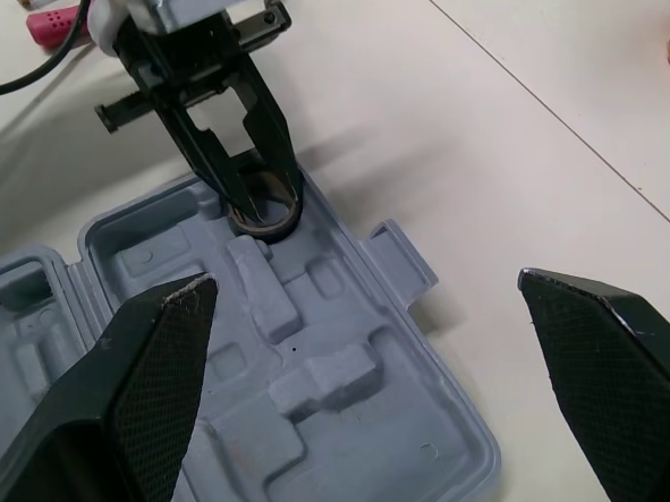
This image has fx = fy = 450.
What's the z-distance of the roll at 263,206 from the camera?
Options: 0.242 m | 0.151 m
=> 0.242 m
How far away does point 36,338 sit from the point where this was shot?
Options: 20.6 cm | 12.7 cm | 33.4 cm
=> 20.6 cm
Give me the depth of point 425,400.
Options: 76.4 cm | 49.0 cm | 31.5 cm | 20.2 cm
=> 20.2 cm
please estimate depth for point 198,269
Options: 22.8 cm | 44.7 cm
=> 22.8 cm
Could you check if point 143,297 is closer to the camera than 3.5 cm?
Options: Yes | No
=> No
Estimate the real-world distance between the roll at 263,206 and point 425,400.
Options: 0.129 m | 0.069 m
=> 0.129 m
